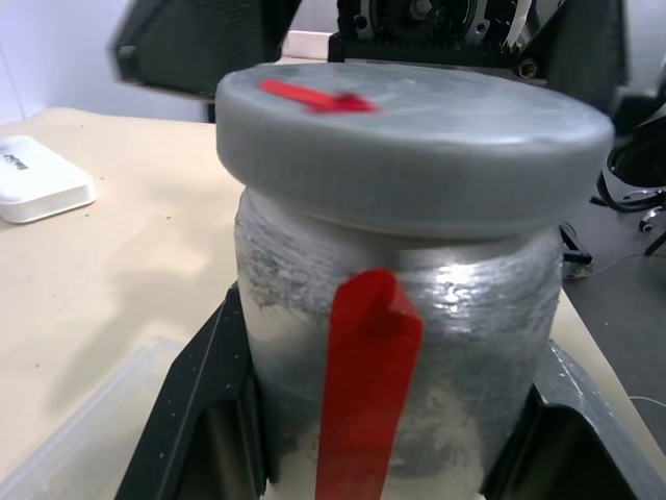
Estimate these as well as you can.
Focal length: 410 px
**Question:** Compute the depth of pixel (483,345) in camera coordinates.
**Answer:** 5.4 centimetres

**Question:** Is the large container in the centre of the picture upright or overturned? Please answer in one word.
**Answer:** Upright

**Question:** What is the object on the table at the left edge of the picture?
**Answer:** A small white rounded box

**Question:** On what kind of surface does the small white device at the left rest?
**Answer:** It rests on a pale beige tabletop.

**Question:** Are the camera and the point @ (36,177) less than 70 centimetres apart? (Y/N)
**Answer:** Y

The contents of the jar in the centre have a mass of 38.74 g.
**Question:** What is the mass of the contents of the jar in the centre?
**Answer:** 38.74 g

